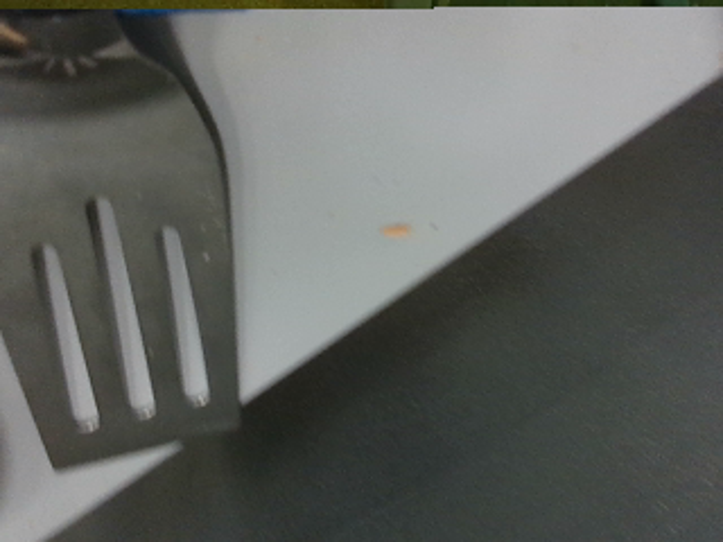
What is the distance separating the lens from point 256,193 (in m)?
0.131

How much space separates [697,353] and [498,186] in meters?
0.179

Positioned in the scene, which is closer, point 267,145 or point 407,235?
point 267,145

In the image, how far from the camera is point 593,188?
367 millimetres

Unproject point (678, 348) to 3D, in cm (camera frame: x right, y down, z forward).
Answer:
(12.8, 3.4, 29.1)

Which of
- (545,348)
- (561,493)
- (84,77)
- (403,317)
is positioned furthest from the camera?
(403,317)

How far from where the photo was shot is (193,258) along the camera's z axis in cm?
13.1

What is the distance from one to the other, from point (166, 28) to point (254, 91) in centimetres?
1.8

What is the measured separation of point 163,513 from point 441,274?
0.640 feet

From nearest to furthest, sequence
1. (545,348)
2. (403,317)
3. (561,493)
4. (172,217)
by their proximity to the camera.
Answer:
(172,217)
(561,493)
(545,348)
(403,317)

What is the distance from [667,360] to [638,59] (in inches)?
7.11

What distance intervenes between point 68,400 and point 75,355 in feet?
0.040

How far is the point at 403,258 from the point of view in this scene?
15.4 cm

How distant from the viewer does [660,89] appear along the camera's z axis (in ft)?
0.495

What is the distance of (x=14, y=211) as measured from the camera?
0.113m

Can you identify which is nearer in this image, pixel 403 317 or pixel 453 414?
pixel 453 414

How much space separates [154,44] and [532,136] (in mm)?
78

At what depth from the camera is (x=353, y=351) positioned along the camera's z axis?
38.0cm

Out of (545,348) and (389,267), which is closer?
(389,267)

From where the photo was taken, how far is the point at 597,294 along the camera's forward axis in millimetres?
326

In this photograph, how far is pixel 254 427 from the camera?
0.376 meters

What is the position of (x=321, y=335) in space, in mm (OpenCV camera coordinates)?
(-12, 16, 160)

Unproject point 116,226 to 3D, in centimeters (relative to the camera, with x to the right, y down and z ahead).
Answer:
(-4.5, -0.7, 12.2)
